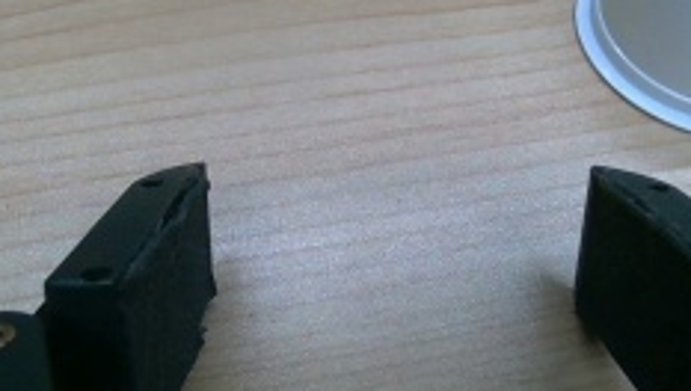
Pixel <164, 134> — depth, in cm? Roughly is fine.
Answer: 12 cm or so.
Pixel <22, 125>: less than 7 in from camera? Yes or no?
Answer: yes
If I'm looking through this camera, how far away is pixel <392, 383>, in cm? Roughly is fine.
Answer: The depth is 10 cm.
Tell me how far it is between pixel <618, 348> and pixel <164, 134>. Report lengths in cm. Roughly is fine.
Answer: That's roughly 9 cm.
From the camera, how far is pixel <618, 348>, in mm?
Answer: Its depth is about 86 mm.
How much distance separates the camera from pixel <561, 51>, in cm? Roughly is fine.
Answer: It's roughly 14 cm from the lens.
